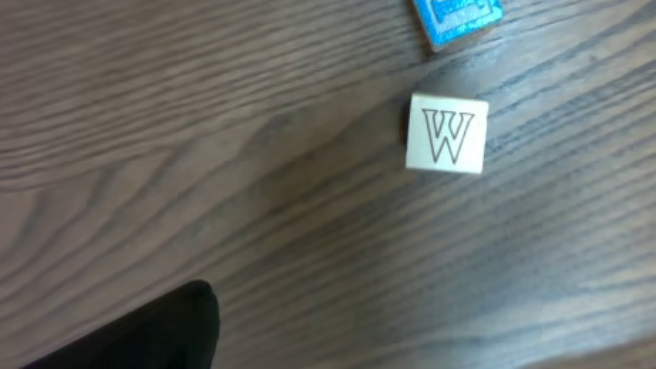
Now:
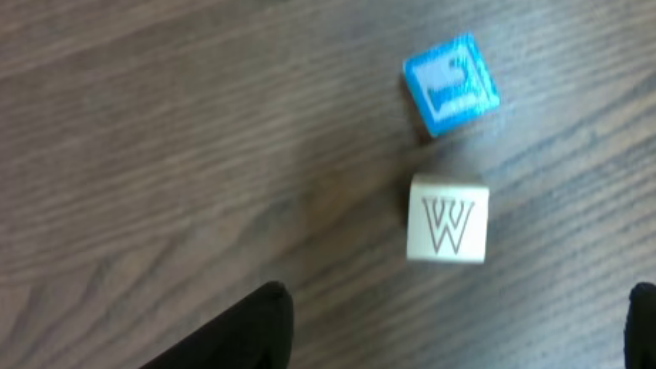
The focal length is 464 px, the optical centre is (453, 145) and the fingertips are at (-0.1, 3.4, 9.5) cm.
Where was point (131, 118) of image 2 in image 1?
[132, 27]
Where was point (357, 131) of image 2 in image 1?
[359, 47]
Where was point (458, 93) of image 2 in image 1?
[461, 4]
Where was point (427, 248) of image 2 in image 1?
[426, 158]
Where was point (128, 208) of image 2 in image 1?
[131, 117]
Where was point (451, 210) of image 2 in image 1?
[451, 120]
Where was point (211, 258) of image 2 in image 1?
[213, 169]
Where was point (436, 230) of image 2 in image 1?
[435, 140]
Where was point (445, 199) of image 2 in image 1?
[445, 110]
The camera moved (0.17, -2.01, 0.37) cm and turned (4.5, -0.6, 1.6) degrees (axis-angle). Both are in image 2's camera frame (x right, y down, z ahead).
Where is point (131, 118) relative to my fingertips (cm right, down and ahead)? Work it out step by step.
Same point in image 1: (132, 27)
Lens distortion: small
Without the rotation = (132, 27) rotated by (-4.5, 0.6, -1.6) degrees = (142, 74)
Parallax in y = 74 - 118 = -44 px
Pixels from centre = 74 - 145 = -71 px
Depth = (focal length * move down - pixels from centre * move ahead) / parallax = (464 * (-2.01) - (-71) * 0.37) / (-44) = (-932.64 - (-26.27)) / (-44) = -906.37 / (-44) = 20.6 cm
Right of the camera ≈ -14.5 cm
Down from the camera ≈ -1.2 cm
Offset = (right, down, depth) - fingertips = (-14.5, -1.2, 20.6) - (-0.1, 3.4, 9.5) = (-14.4, -4.6, 11.1) cm
Would the fingertips close on that exact spot? no
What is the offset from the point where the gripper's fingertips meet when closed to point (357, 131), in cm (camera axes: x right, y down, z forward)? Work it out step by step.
Same point in image 1: (359, 47)
Lens distortion: small
Without the rotation = (359, 47) rotated by (-4.5, 0.6, -1.6) degrees = (363, 87)
Parallax in y = 87 - 131 = -44 px
Pixels from centre = 87 - 145 = -58 px
Depth = (focal length * move down - pixels from centre * move ahead) / parallax = (464 * (-2.01) - (-58) * 0.37) / (-44) = (-932.64 - (-21.46)) / (-44) = -911.18 / (-44) = 20.7 cm
Right of the camera = (x - centre x) * depth / focal length = (357 - 453) * 20.7 / 464 = -4.3 cm
Down from the camera = (y - centre y) * depth / focal length = (131 - 145) * 20.7 / 464 = -0.6 cm
Offset = (right, down, depth) - fingertips = (-4.3, -0.6, 20.7) - (-0.1, 3.4, 9.5) = (-4.2, -4.0, 11.2) cm
Would the fingertips close on that exact spot? no
